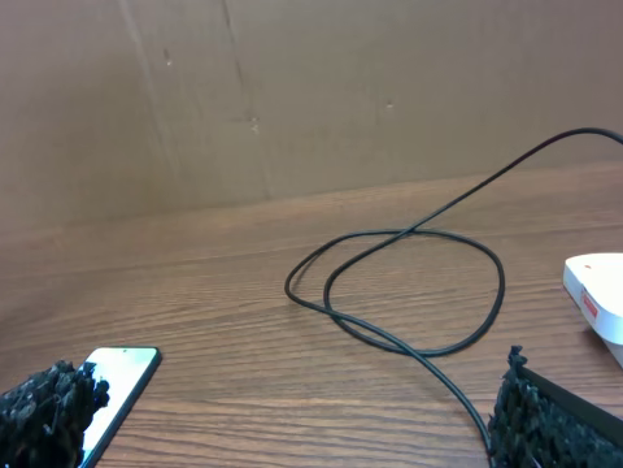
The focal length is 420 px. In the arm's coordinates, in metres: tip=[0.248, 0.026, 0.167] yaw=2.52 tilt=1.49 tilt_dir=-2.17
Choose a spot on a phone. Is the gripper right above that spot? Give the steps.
Phone: pixel (126, 364)
Where the gripper would land: below the picture
Offset right in the picture ≈ -0.189 m
Offset up in the picture ≈ 0.200 m
Picture right, in the arm's axes = (cos(yaw), sin(yaw)) = (cos(2.52), sin(2.52)) = (-0.813, 0.582)
Picture up, in the arm's axes = (-sin(yaw), cos(yaw)) = (-0.582, -0.813)
Move = offset right × picture right + offset up × picture up = -0.189 × (-0.813, 0.582) + 0.200 × (-0.582, -0.813) = (0.037, -0.273) m
New position = tip + move = (0.248, 0.026) + (0.037, -0.273) = (0.285, -0.247) m
Length of the move = √(0.037² + (-0.273)²) = 0.275 m
Lined up (within 0.02 m)? 0.275 ≥ 0.02, so no
